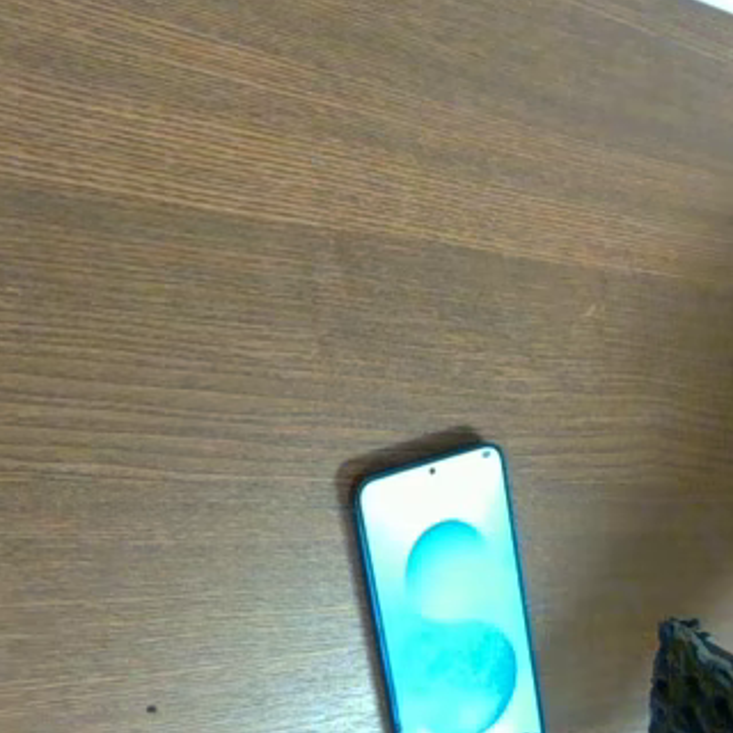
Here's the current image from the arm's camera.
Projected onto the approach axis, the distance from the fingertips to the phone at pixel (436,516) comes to 19.4 cm.
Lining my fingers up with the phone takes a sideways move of 5.3 cm right.
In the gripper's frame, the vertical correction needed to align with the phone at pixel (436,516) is 11.1 cm down.
